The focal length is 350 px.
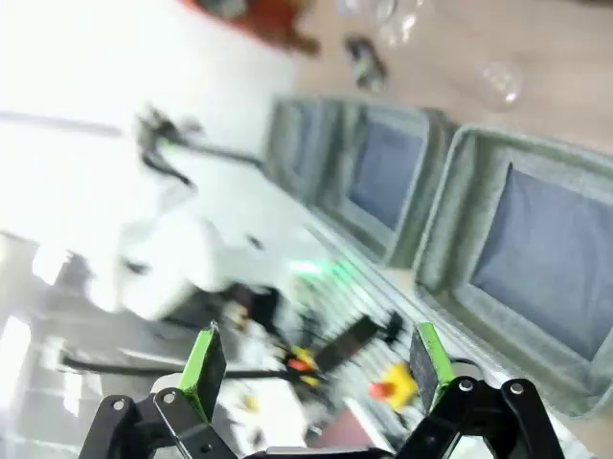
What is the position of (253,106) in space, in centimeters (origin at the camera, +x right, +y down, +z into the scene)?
(-21.6, -52.1, 132.8)

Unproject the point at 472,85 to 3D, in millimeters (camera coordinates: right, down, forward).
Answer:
(245, -223, 443)

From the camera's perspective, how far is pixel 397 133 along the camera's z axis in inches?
22.64

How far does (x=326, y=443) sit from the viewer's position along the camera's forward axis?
744mm

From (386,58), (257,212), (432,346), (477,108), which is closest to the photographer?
(432,346)

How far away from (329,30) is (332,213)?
1.922ft

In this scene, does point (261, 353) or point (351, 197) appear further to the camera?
point (261, 353)

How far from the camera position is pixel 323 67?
0.880 meters

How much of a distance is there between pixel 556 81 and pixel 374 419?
74.1 centimetres

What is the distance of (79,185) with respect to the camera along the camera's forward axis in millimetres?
1322

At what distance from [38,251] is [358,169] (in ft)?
8.349

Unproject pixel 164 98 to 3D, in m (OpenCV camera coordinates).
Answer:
(-0.558, -0.536, 1.213)

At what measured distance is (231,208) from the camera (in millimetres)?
1534

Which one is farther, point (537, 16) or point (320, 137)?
point (320, 137)

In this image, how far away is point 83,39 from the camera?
0.970m

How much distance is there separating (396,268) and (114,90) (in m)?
1.249

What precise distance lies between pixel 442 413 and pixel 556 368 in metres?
0.313

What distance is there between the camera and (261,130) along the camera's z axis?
1.391m

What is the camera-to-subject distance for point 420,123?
481 millimetres

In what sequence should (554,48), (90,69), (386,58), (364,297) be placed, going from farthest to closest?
1. (90,69)
2. (364,297)
3. (386,58)
4. (554,48)

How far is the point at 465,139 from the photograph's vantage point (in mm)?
362

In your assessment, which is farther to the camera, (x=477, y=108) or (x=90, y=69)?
(x=90, y=69)

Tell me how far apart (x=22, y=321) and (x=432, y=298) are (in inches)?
119.12
